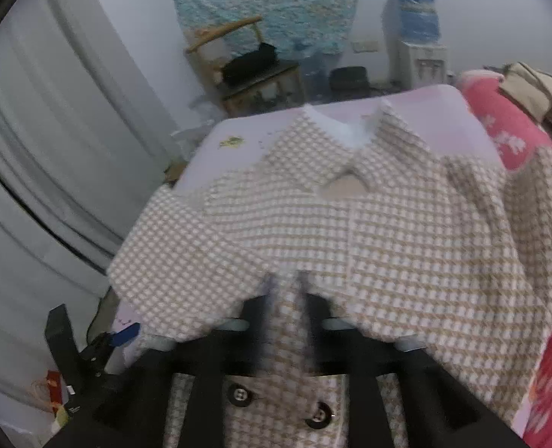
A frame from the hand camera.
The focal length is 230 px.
Answer this for the image: the point at (130, 103) closer to the camera than the point at (257, 85)? Format: JSON
=> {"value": false}
Any idea how far the point at (257, 85) is from the point at (152, 166)? In cm, please. No need to be exact. Format: JSON
=> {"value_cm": 96}
Which is more close to camera, the point at (152, 166) or the point at (223, 278)? Format: JSON
=> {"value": "point at (223, 278)"}
Estimate depth: the point at (94, 269). In cm, please. No need to be exact. Format: JSON
=> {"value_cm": 108}
I'd like the distance from the camera to the point at (107, 345). In cm, please. No need to be exact. Format: JSON
=> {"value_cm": 23}
Looking at this photo, what's the depth of the point at (201, 171)? In cm, please. No need to be exact. Format: JSON
=> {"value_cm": 42}
I'm wondering how far the point at (201, 171) is from the point at (130, 103). In cm, please. No need to be exact. Format: JSON
=> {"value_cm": 132}
